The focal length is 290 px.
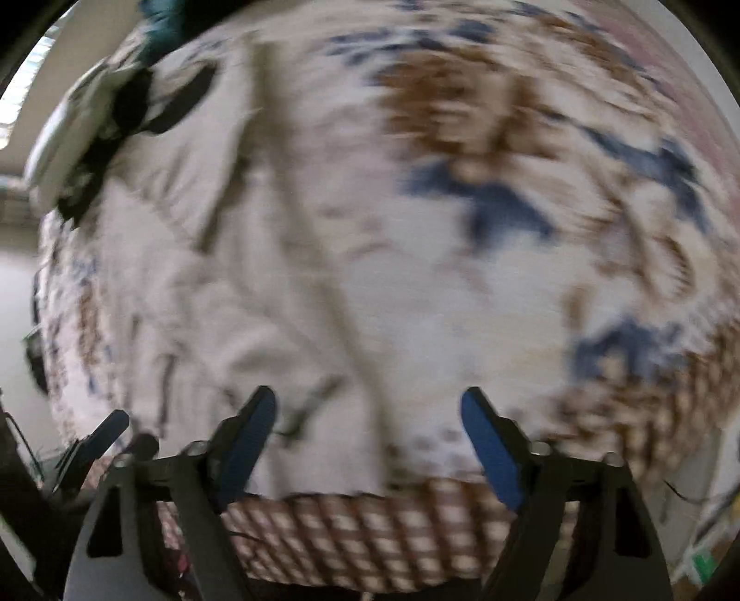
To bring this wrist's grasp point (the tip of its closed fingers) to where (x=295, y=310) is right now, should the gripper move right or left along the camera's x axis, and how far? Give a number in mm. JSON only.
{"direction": "left", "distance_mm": 42}

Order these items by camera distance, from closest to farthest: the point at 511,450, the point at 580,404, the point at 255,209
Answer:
the point at 511,450
the point at 580,404
the point at 255,209

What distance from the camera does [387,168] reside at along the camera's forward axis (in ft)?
0.46

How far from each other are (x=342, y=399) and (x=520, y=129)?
18.0cm

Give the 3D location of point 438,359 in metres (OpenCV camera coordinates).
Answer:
(0.034, 0.024, 0.137)

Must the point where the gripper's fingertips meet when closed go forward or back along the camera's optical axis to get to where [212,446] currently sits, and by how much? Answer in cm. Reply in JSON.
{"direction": "back", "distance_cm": 6.2}

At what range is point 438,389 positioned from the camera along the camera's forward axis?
13.7 cm

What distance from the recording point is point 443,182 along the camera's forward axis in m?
0.13

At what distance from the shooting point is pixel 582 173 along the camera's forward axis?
0.356ft

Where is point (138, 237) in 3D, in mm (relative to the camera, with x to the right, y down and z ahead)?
(-229, -73, 207)

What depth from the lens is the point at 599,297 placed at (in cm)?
11.2

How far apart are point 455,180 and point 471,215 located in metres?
0.02

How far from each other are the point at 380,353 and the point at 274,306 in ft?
0.22

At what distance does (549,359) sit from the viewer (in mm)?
121

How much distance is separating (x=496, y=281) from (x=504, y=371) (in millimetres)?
44

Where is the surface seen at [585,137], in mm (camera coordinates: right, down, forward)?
(123, -99, 104)

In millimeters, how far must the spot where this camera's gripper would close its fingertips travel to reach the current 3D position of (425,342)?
35

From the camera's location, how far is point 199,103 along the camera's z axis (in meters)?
0.19

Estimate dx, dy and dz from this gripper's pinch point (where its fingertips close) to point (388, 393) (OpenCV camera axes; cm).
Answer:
(0.8, 0.6, 1.4)

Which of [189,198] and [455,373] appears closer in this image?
[455,373]

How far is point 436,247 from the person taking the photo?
136mm

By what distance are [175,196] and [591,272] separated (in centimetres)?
30.2

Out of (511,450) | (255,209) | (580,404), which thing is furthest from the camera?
(255,209)

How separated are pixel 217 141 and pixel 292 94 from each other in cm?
7.2

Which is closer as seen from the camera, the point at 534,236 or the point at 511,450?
the point at 511,450

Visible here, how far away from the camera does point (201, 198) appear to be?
0.18 meters
